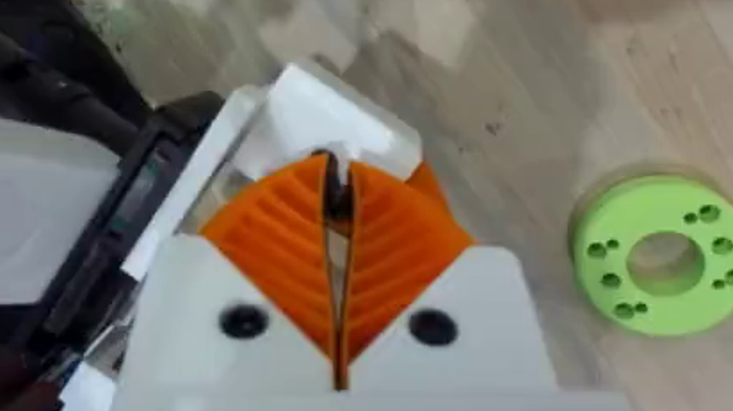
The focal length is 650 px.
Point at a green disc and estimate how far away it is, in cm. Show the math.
Pixel: (669, 299)
Opposite edges: (603, 195), (724, 316)
Apparent size = √((724 − 603)² + (316 − 195)²) = 171 px
Physical size ≈ 9.2 cm
Distance from the camera = focal length × physical size / apparent size = 650 × 9.2 / 171 = 35.0 cm
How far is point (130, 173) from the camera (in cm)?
20.3
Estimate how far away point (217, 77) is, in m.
0.403
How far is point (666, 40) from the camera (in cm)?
33.7
